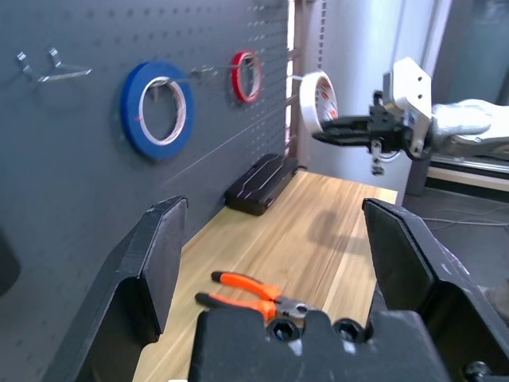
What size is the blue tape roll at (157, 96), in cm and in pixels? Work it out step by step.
Actual size: about 11.4 cm
Edges: (157, 61), (157, 159)
Apparent size = 159 - 61 = 98 px
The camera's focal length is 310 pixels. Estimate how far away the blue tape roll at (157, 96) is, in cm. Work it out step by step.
Distance = focal length * actual size / apparent size = 310 * 11.4 / 98 = 36.1 cm
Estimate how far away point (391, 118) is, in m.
0.347
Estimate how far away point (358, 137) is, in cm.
36.8
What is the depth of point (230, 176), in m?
0.583
